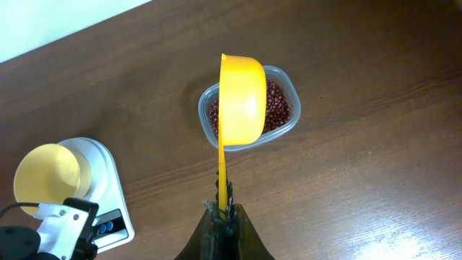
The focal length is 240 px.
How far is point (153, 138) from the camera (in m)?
0.469
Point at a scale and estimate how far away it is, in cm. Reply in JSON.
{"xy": [116, 231], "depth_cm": 42.1}
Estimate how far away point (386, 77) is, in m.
0.440
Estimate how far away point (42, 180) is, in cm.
42.2
